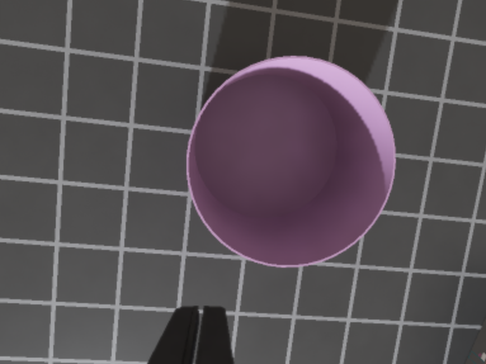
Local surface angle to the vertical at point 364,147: 2°
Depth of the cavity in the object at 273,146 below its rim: 10.4 centimetres
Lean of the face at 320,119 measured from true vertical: 90°
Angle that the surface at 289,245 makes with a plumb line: 2°
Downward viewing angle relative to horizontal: 79°
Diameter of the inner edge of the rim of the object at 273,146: 12.2 centimetres
